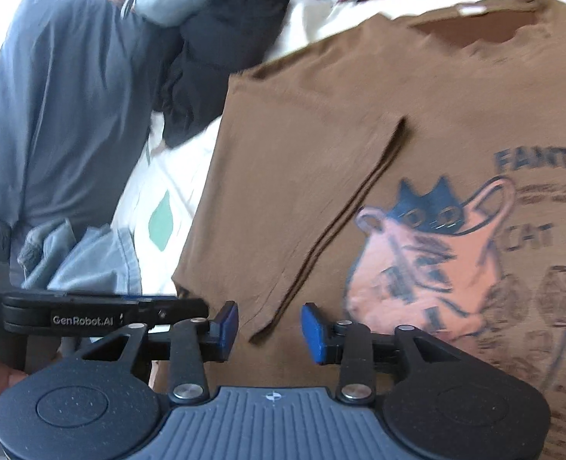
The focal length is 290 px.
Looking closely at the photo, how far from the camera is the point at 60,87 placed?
1.141 feet

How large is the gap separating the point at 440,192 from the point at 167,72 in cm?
42.4

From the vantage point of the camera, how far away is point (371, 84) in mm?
208

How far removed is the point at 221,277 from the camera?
21.8cm

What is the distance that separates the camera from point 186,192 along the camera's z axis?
11.71 inches

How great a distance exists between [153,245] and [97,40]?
406 millimetres

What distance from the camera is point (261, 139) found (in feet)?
0.822

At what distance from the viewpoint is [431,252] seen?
0.455ft

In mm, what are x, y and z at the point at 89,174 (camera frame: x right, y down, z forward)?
(-347, -105, 428)

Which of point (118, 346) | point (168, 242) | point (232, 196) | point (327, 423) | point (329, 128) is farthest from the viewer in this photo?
point (168, 242)

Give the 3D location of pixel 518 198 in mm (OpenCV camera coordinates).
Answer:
(128, -18, 116)

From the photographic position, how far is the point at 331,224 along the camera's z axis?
18.2cm

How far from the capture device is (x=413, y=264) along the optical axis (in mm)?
142

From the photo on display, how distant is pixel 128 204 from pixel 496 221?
0.483 metres

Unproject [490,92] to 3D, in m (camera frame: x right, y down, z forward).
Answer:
(0.143, -0.097, 0.143)

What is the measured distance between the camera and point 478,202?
0.131 m

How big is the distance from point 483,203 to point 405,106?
0.308 feet

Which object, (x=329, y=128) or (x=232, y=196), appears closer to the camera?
(x=329, y=128)

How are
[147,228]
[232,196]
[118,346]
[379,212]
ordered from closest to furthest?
[118,346], [379,212], [232,196], [147,228]

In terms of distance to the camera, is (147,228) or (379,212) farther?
(147,228)

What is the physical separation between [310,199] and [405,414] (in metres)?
0.164

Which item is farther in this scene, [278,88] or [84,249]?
[84,249]

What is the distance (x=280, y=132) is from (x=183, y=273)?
15.0 cm
